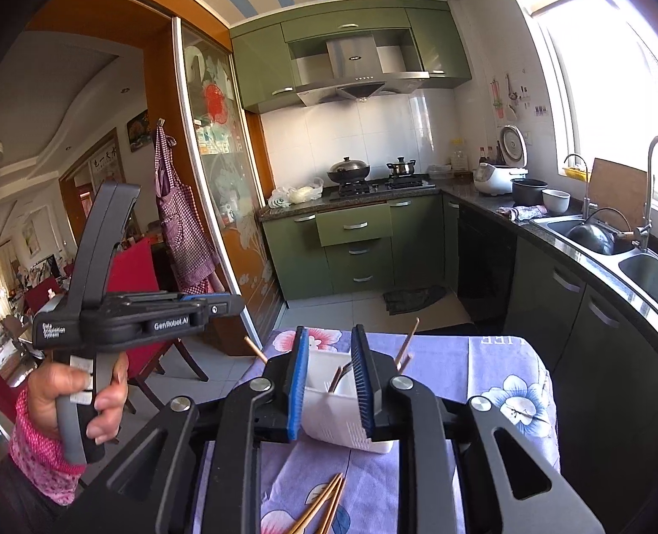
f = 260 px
distance from camera to the tray at (345, 429) = 28 cm
the tray at (345, 429) to point (508, 305) straight line = 99 cm
camera proximity point (326, 244) vs point (479, 205) = point (479, 205)
far object point (380, 281) vs point (390, 455) = point (380, 281)
depth reading for point (293, 258) = 186 cm
lens-to-point (380, 238) distance = 174 cm
point (508, 305) range from camera = 92 cm
